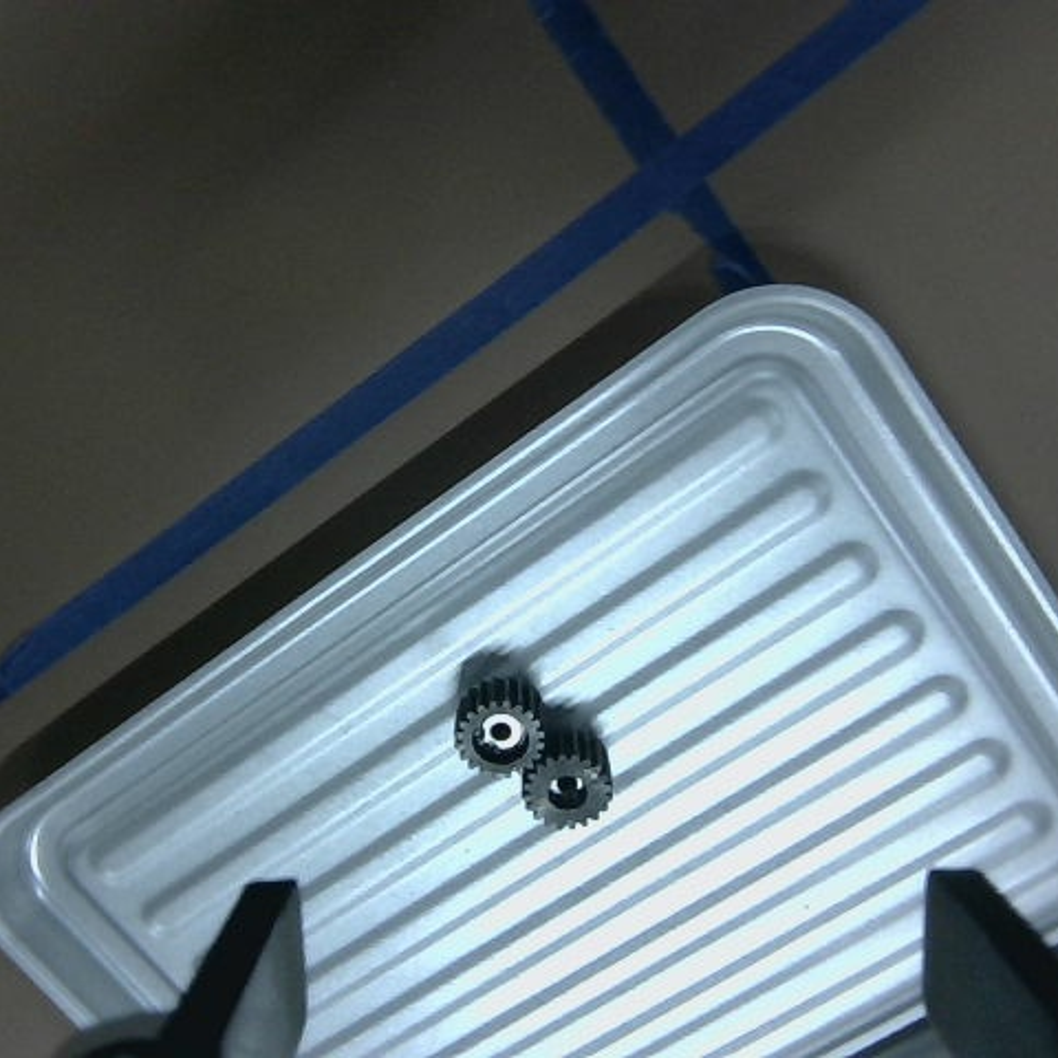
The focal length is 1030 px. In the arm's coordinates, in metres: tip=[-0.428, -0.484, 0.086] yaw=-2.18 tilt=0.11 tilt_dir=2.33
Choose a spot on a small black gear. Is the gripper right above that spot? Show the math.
Small black gear: at (499, 737)
Spot straight below the gripper: (588, 688)
Offset right in the picture ≈ -0.021 m
Offset up in the picture ≈ -0.010 m
Picture right, in the arm's axes = (cos(yaw), sin(yaw)) = (cos(-2.18), sin(-2.18)) = (-0.572, -0.820)
Picture up, in the arm's axes = (-sin(yaw), cos(yaw)) = (0.820, -0.572)
Move = offset right · picture right + offset up · picture up = -0.021 · (-0.572, -0.820) + (-0.010) · (0.820, -0.572) = (0.004, 0.023) m
New position = tip + move = (-0.428, -0.484) + (0.004, 0.023) = (-0.424, -0.461) m
Length of the move = √(0.004² + 0.023²) = 0.023 m
Lined up (within 0.02 m)? 0.023 ≥ 0.02, so no
